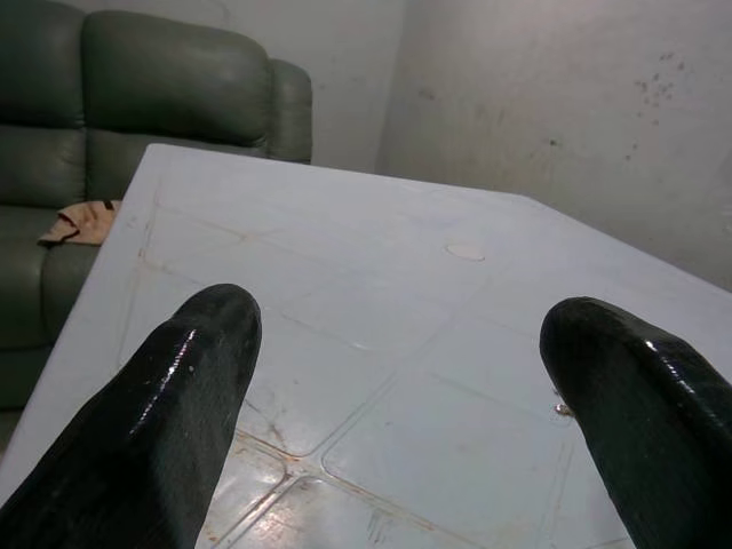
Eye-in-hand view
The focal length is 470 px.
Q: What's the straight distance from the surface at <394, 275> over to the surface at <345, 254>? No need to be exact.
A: about 2 inches
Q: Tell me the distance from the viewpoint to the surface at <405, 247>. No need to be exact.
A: about 21 inches
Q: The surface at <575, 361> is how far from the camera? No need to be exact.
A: about 4 inches
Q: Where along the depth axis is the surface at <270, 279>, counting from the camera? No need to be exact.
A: about 15 inches
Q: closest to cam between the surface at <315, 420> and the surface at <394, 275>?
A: the surface at <315, 420>
